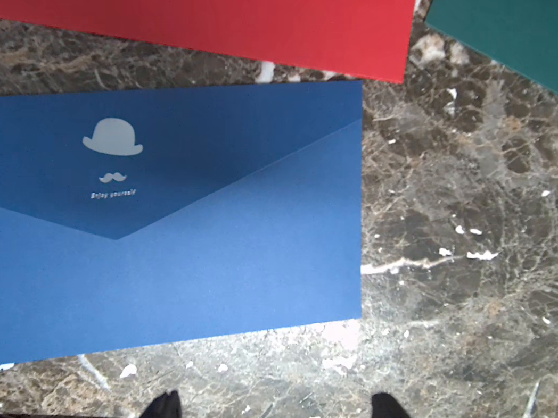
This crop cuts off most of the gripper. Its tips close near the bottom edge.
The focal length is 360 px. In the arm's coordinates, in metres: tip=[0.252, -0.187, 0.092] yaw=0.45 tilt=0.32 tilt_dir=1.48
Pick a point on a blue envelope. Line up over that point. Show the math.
Blue envelope: pixel (96, 257)
Going straight down, the gripper lands at: (239, 285)
Error right in the image ≈ -0.063 m
Error up in the image ≈ 0.016 m
Image right, in the arm's axes = (cos(yaw), sin(yaw)) = (cos(0.45), sin(0.45)) = (0.900, 0.435)
Image up, in the arm's axes = (-sin(yaw), cos(yaw)) = (-0.435, 0.900)
Move = error right * image right + error up * image up = -0.063 * (0.900, 0.435) + 0.016 * (-0.435, 0.900) = (-0.064, -0.013) m
Target = tip + move = (0.252, -0.187) + (-0.064, -0.013) = (0.188, -0.200) m
Length of the move = sqrt((-0.064)^2 + (-0.013)^2) = 0.065 m
Lined up already (within 0.02 m)? 0.065 >= 0.02, so no
